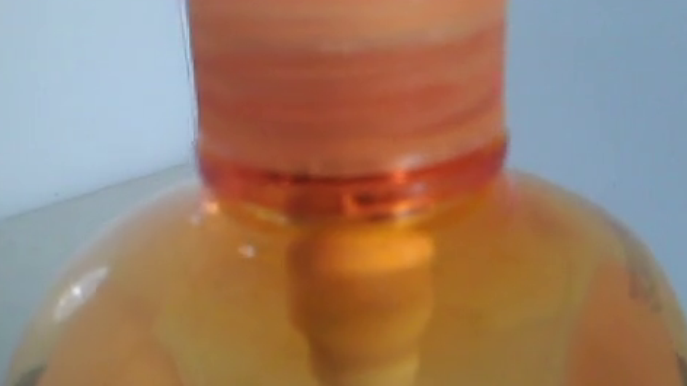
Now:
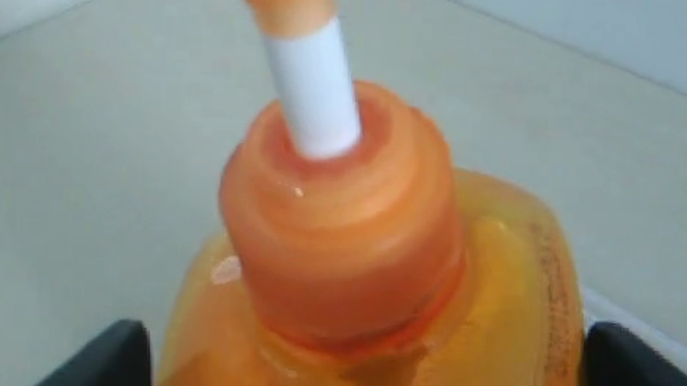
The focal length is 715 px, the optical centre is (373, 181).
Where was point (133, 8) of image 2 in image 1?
[41, 224]
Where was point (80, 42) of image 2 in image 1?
out of view
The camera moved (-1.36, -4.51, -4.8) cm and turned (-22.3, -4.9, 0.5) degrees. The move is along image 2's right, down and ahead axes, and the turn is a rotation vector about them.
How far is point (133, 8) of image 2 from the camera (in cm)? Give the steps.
In image 1: (41, 224)
Lens distortion: small
Corrected for the turn = (41, 224) rotated by (22.3, 4.9, -0.5) degrees = (97, -57)
Parallax in y = -57 − 8 = -65 px
Pixels from centre = -57 − 181 = -238 px
Depth = (focal length × move down − pixels from centre × move ahead) / parallax = (715 × (-4.51) − (-238) × (-4.8)) / (-65) = (-3224.65 − 1142.4) / (-65) = -4367.05 / (-65) = 67.2 cm
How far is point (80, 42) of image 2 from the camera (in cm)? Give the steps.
In image 1: out of view, so can't triangulate
Estimated depth ≈ 61.9 cm
